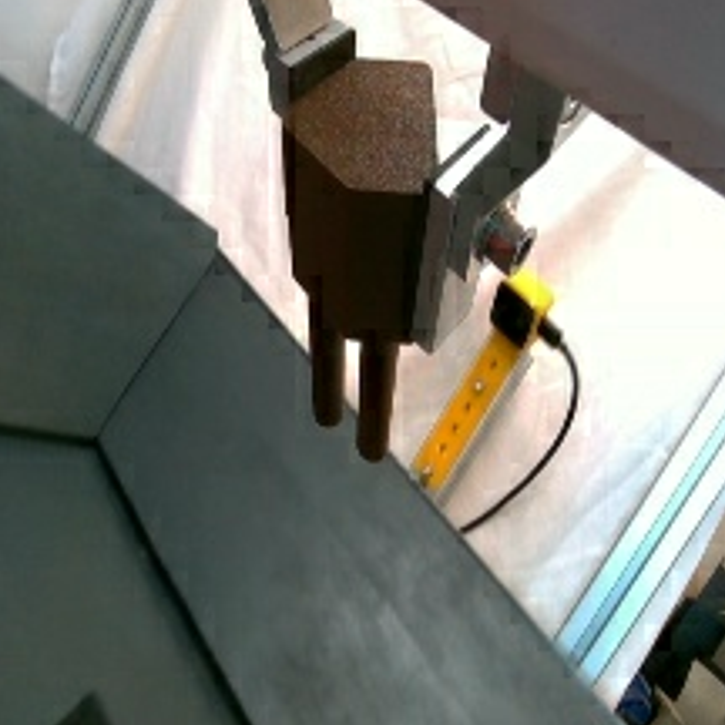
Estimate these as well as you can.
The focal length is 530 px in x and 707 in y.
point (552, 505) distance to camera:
0.514 m.
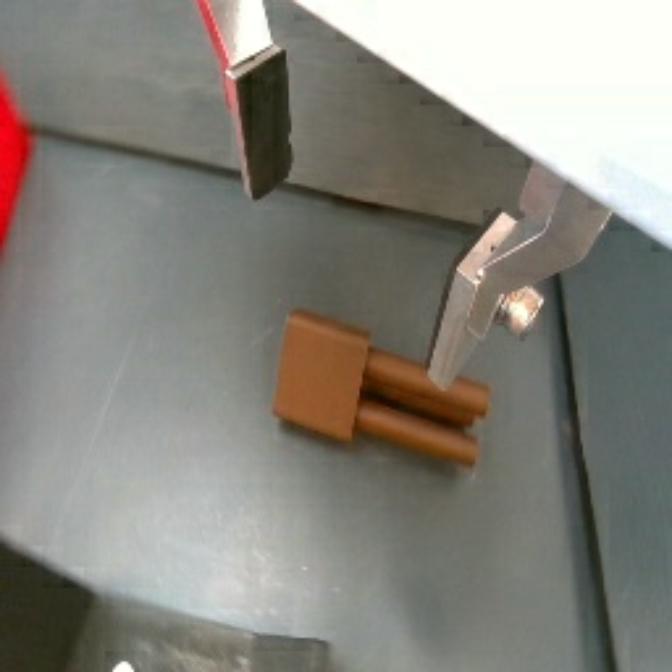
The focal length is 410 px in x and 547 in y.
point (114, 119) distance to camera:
0.292 m.
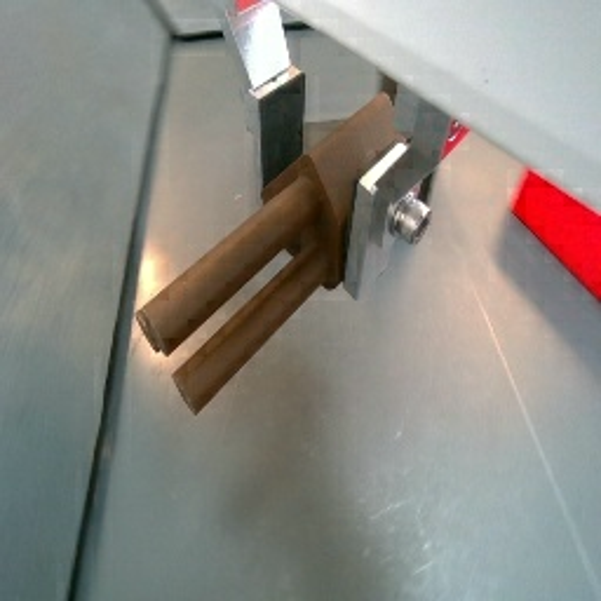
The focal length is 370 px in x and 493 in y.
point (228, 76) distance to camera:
0.415 m.
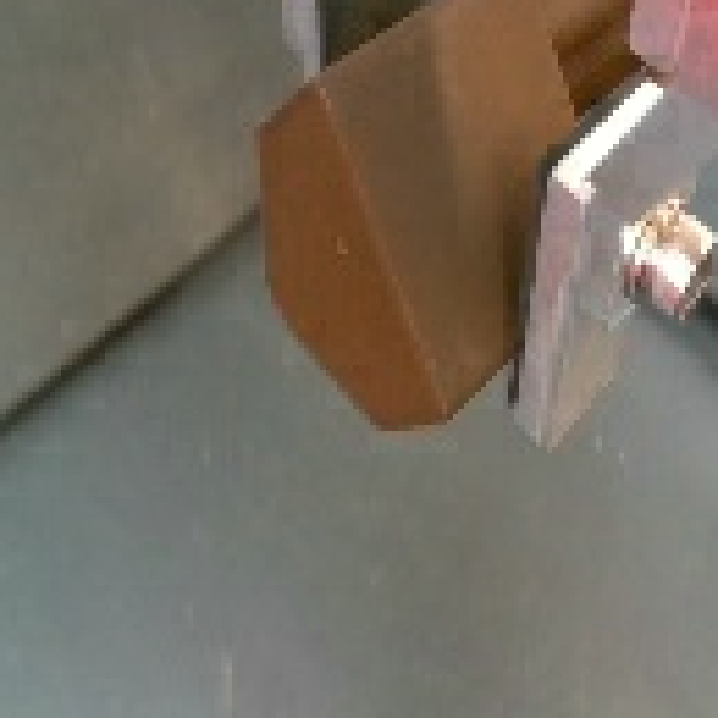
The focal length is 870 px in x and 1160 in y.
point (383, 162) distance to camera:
0.127 m.
